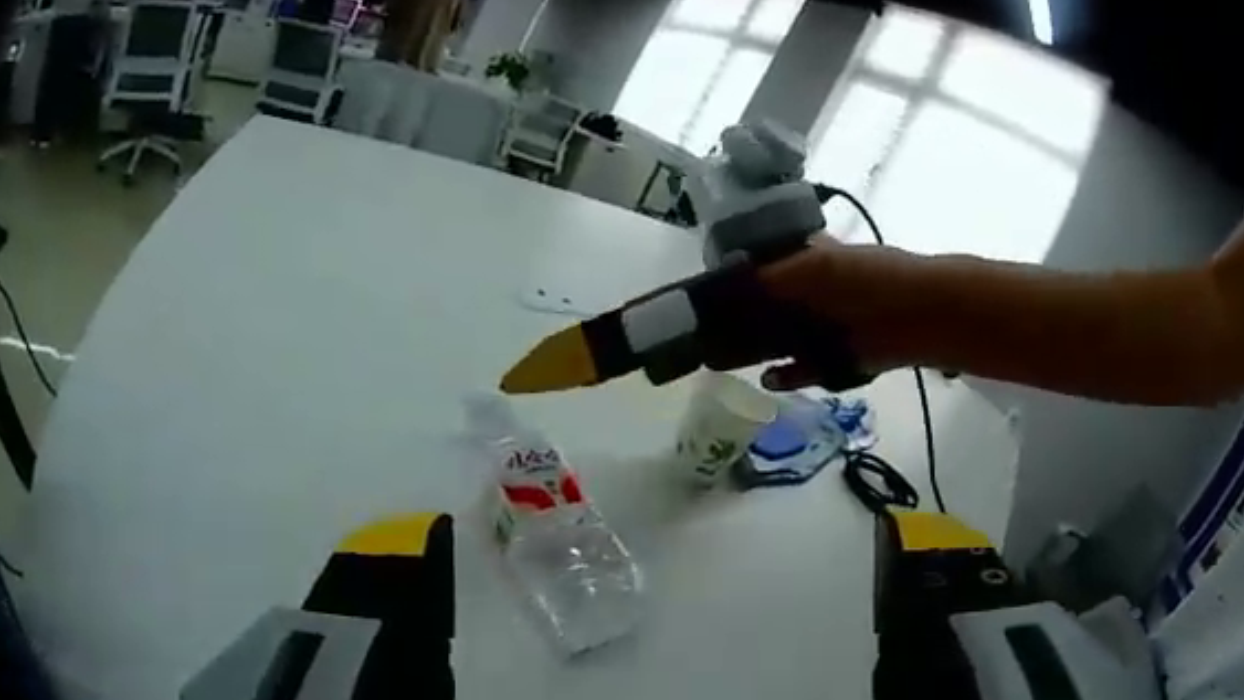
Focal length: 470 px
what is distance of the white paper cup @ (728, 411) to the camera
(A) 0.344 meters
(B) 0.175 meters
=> (A) 0.344 meters
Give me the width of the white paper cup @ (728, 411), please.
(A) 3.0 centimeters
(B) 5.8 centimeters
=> (B) 5.8 centimeters
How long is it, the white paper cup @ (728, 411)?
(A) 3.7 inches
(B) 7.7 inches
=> (A) 3.7 inches
